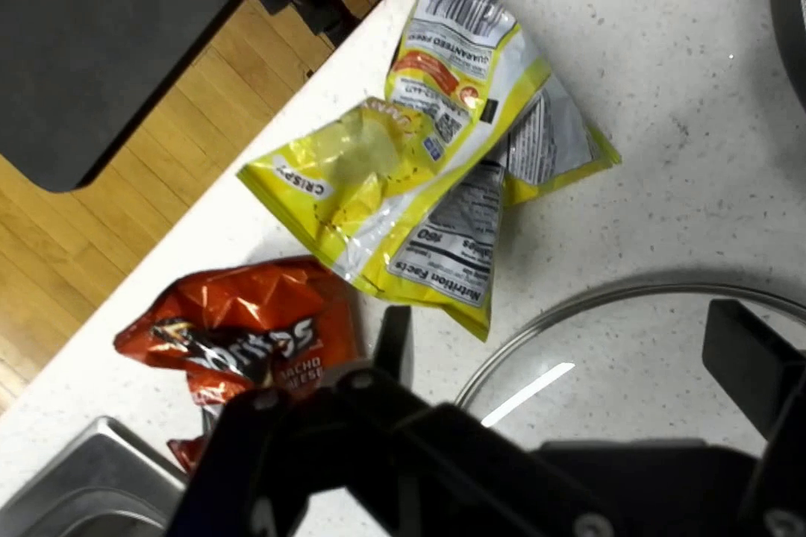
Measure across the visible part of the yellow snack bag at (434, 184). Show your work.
Actual size: about 12.4 cm
Edge pixels: (339, 276), (551, 74)
Apparent size = sqrt((551 - 339)^2 + (276 - 74)^2) = 293 px
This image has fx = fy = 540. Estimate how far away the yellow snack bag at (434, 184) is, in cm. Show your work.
Distance = focal length * actual size / apparent size = 540 * 12.4 / 293 = 22.9 cm
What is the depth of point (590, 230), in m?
0.288
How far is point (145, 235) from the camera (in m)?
1.243
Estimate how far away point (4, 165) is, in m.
1.210
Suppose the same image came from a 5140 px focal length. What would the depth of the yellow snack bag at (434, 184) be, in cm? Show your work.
Distance = focal length * actual size / apparent size = 5140 * 12.4 / 293 = 217.5 cm
